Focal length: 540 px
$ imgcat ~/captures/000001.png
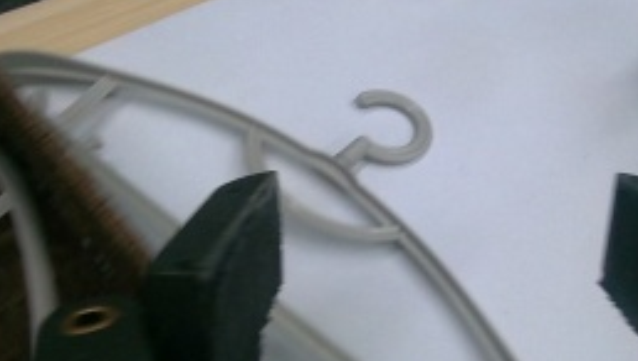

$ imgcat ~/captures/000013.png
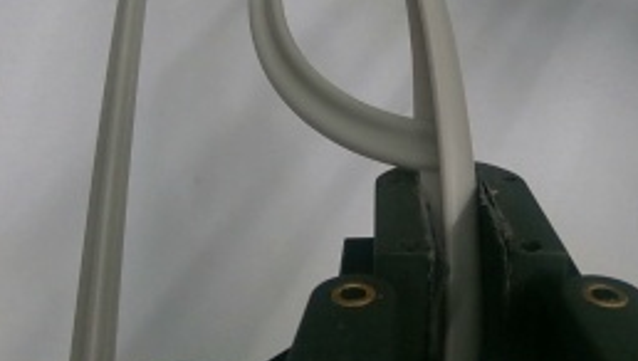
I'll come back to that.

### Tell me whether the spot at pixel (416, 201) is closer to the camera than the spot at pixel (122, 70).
yes

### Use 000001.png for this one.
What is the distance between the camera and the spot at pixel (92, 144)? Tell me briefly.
It's roughly 366 mm from the lens.

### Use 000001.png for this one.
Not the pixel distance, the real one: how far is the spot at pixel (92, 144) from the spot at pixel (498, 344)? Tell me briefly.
They're about 279 mm apart.

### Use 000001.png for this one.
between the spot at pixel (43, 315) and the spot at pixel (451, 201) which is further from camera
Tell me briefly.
The spot at pixel (451, 201) is further away.

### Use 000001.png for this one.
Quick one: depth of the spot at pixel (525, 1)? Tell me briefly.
483 mm from the camera.

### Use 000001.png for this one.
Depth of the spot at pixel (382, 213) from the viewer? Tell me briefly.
About 339 mm.

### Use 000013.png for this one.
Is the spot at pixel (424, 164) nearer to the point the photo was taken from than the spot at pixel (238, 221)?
yes

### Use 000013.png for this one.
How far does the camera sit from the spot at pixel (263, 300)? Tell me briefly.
About 216 mm from the camera.

